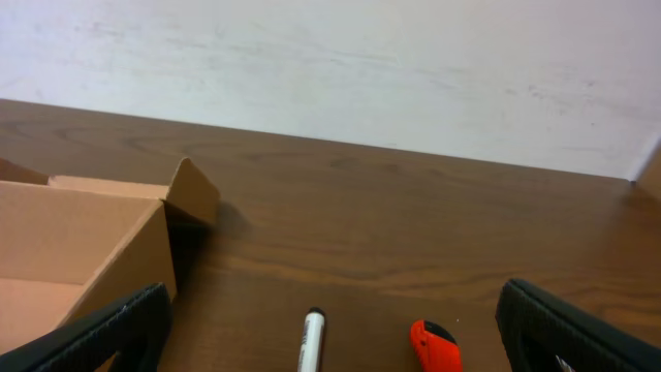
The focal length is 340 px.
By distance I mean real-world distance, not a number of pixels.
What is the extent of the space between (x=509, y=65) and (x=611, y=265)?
12.82 inches

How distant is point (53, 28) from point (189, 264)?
1.687ft

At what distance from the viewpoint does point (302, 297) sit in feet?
1.013

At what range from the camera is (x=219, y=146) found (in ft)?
1.827

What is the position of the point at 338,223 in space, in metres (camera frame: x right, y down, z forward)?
(0.013, 0.048, 0.411)

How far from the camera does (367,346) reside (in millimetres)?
272

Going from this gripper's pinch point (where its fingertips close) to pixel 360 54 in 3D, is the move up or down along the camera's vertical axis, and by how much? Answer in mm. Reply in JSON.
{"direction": "up", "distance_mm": 247}

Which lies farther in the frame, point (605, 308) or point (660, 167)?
point (660, 167)

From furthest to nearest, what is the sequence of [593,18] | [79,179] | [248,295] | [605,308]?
[593,18], [79,179], [605,308], [248,295]

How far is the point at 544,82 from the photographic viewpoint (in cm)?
54.9

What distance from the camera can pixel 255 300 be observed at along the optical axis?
0.983ft

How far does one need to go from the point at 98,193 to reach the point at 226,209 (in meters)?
0.179

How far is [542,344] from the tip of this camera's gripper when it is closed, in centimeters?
5.2

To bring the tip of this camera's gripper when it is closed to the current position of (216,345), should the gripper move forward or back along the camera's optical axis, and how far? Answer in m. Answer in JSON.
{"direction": "forward", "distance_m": 0.163}

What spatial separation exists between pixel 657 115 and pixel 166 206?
763 mm

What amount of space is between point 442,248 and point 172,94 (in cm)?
51.5

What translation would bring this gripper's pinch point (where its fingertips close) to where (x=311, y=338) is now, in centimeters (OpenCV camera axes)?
(-1.3, 8.7, 16.9)

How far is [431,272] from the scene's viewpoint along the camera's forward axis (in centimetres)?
35.5

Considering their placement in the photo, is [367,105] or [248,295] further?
[367,105]

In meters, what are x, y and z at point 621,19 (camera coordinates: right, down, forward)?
(0.440, -0.248, 0.499)

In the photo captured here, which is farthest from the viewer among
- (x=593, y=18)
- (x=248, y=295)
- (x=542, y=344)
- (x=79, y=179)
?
(x=593, y=18)

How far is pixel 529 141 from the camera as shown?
0.602 metres

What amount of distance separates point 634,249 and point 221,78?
2.162ft

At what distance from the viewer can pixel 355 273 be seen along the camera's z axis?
343mm

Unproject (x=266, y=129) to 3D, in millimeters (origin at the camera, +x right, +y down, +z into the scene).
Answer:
(-112, -101, 620)

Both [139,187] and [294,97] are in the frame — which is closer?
[139,187]

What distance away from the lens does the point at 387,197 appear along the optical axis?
475 millimetres
